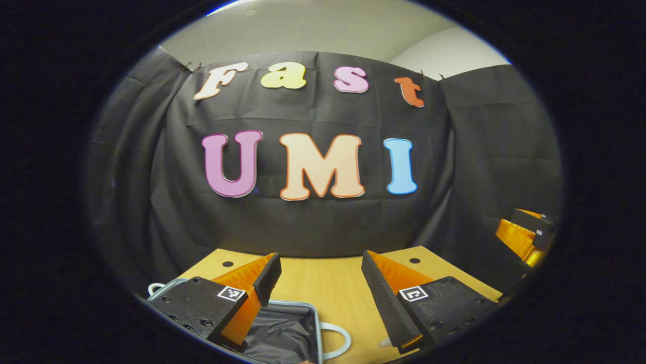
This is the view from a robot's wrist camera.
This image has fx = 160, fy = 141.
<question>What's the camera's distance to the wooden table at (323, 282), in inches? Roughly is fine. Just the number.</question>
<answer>19</answer>
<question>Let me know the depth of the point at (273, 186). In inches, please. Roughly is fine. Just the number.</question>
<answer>24</answer>
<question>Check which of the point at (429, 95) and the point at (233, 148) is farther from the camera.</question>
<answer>point at (429, 95)</answer>
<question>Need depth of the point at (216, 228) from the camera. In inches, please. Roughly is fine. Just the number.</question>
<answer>24</answer>
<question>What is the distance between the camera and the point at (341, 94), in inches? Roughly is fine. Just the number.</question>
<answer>25</answer>
